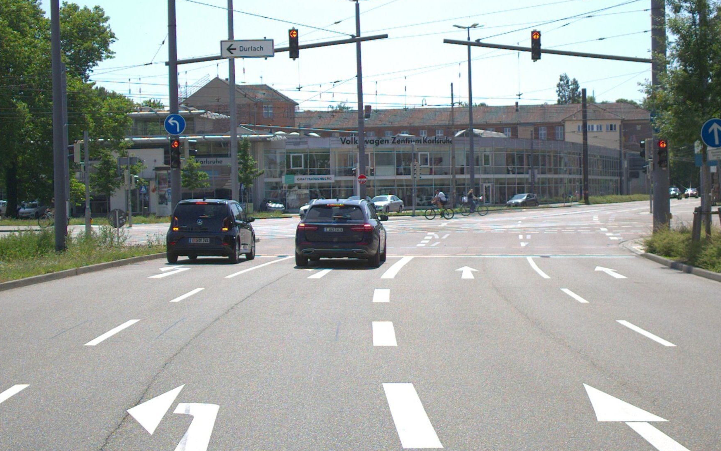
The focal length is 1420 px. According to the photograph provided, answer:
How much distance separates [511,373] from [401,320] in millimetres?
5126

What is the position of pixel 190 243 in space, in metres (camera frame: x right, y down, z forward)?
(-3.82, 0.40, 31.83)

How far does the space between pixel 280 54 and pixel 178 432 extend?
31.1 m

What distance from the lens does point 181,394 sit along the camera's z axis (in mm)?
10969

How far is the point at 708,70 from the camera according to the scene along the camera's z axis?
31.6 metres

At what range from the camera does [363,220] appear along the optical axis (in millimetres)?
30248

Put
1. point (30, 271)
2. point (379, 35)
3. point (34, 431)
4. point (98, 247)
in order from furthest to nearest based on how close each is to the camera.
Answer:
1. point (379, 35)
2. point (98, 247)
3. point (30, 271)
4. point (34, 431)

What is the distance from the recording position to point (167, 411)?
10.3 meters

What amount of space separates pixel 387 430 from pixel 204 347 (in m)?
5.34

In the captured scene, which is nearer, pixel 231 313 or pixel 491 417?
pixel 491 417

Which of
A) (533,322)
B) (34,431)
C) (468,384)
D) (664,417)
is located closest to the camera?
(34,431)

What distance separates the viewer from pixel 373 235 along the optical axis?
30.3m

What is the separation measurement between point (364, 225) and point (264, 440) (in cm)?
2135

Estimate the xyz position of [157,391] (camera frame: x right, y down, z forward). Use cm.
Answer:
(-163, 132, 1136)

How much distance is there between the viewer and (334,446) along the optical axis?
29.3ft

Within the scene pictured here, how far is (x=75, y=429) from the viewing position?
9.56 meters

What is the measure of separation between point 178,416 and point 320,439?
4.55 ft

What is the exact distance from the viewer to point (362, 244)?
30.3 m

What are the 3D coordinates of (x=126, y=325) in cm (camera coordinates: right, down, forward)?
(-278, 117, 1683)

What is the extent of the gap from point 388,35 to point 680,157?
29.4ft

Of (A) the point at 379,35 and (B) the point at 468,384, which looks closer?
(B) the point at 468,384

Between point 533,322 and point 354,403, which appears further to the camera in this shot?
point 533,322

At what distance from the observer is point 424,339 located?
15544 mm
